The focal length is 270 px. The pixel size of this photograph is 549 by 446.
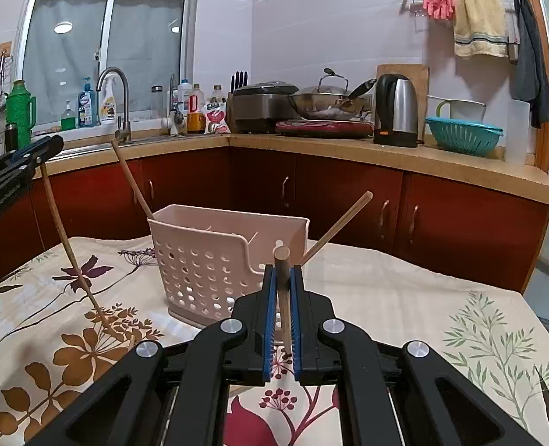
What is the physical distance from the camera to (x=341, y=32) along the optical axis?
43.53 inches

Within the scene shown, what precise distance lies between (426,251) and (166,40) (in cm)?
182.4

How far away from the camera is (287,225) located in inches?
12.18

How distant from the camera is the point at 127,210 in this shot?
836mm

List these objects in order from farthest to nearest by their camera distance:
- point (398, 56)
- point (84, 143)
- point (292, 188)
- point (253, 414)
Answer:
point (84, 143)
point (398, 56)
point (292, 188)
point (253, 414)

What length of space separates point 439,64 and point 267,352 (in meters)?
1.24

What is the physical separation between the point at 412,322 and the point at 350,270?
174 mm

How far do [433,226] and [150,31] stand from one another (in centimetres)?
184.4

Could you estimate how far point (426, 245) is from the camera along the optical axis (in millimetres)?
592

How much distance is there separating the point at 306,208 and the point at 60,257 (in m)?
0.71

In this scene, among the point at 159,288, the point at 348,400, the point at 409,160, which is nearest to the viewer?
the point at 348,400

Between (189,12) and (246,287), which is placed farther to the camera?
(189,12)

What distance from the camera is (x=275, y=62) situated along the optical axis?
1.47m

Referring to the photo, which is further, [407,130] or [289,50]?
[289,50]

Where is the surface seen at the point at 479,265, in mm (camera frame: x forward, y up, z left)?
(498, -110, -482)

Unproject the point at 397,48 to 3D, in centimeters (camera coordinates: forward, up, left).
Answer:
(94.1, 78.1, -55.4)

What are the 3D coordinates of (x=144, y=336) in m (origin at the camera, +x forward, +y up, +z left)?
(0.307, -0.152, 0.172)

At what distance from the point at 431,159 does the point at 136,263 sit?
65.9 cm

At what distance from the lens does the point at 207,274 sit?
0.967 feet

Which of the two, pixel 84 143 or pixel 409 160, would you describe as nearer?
pixel 409 160

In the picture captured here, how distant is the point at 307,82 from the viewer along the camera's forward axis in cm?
135.3

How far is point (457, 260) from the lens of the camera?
539mm

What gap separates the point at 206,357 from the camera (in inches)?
2.49
